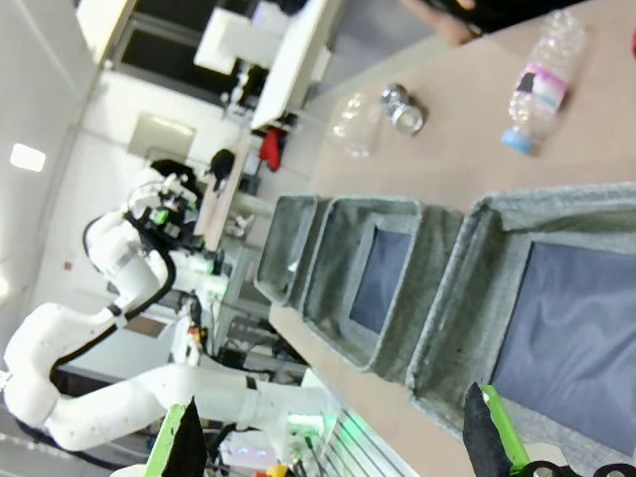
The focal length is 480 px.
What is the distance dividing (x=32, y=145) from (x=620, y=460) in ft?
16.408

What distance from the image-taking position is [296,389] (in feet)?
3.622

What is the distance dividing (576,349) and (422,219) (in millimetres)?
235

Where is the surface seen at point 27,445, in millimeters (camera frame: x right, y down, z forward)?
(-2622, 1805, 3530)

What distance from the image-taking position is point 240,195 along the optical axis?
107.79 inches

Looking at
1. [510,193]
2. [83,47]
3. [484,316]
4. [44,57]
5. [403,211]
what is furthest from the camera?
[83,47]

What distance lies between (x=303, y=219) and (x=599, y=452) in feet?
2.949

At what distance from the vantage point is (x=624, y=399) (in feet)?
1.013

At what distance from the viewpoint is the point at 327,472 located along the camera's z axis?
0.972m

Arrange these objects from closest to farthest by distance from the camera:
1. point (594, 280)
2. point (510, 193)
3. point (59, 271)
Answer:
point (594, 280) → point (510, 193) → point (59, 271)

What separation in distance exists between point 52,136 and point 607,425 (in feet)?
18.471

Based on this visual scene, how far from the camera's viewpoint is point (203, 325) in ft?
8.709

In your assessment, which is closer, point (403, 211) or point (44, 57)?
point (403, 211)

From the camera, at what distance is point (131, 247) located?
40.30 inches

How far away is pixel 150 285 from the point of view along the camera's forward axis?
107.4cm

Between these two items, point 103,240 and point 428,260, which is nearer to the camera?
point 428,260

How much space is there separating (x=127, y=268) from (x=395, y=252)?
634 millimetres

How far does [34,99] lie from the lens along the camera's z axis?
3.805 m

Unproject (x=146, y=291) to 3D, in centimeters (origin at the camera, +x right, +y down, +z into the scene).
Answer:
(-39.7, 11.7, 107.1)

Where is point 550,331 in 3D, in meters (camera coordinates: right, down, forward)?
(0.214, 0.082, 0.407)

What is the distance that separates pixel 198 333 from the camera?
8.390 ft

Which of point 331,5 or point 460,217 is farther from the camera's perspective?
point 331,5

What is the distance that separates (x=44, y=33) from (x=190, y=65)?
8.717 ft
